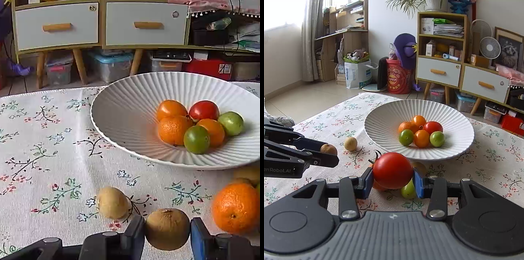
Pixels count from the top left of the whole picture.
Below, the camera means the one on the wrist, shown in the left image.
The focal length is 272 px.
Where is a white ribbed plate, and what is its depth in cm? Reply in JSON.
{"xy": [120, 119], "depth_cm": 29.5}
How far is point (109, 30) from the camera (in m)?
1.045
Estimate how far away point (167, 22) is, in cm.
108.4
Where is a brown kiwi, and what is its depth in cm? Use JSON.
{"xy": [167, 229], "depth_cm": 14.0}
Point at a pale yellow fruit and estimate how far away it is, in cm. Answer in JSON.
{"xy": [112, 203], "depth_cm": 20.9}
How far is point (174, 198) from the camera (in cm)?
24.4
